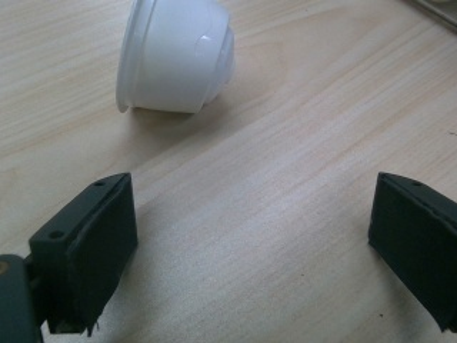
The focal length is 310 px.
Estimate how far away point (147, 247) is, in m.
0.104
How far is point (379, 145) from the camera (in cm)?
12.3
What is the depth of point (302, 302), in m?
0.096
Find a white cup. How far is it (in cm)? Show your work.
Pixel: (173, 53)
Opposite edges: (120, 57), (233, 57)
Size in the image = 233 - 120 = 113 px
Real size ≈ 3.8 cm
Depth = focal length · real size / size in the image = 310 · 3.8 / 113 = 10.4 cm
